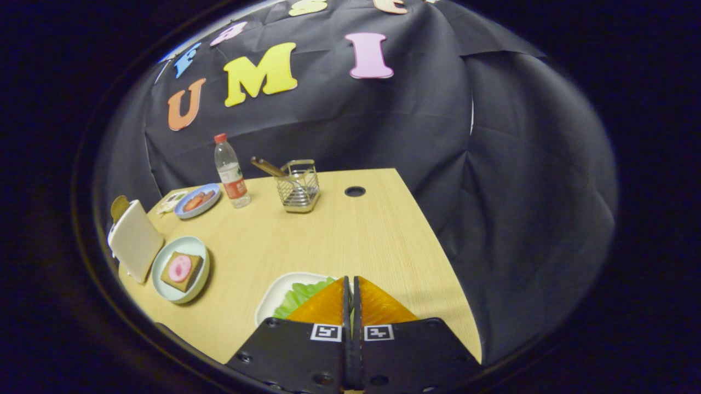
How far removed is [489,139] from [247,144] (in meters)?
0.992

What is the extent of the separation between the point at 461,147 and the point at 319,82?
0.658m

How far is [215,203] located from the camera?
17.50 inches

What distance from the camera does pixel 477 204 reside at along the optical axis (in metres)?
0.616

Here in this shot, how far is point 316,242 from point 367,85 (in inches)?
25.50

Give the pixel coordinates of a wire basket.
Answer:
(299, 189)

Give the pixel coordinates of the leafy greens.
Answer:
[300,297]

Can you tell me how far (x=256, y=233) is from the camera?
0.336 m

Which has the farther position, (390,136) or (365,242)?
(390,136)

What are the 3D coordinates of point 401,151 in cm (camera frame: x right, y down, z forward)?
(19.2, -23.9, 70.3)

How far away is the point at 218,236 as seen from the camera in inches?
12.68

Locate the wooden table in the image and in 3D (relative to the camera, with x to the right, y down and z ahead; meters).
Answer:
(328,241), at (-0.050, 0.087, 0.321)

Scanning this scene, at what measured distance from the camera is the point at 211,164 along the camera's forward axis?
2.122 feet

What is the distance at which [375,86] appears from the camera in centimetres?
54.0

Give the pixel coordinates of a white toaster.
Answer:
(133, 241)

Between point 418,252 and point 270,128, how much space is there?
0.723m

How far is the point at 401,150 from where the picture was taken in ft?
2.296

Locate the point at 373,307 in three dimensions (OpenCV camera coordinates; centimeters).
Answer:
(1.1, 7.7, 9.1)

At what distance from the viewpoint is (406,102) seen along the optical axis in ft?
1.906

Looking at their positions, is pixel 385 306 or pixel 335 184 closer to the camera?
pixel 385 306

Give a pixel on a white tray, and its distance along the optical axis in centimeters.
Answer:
(272,299), 18.7 centimeters

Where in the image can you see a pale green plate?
(163, 257)
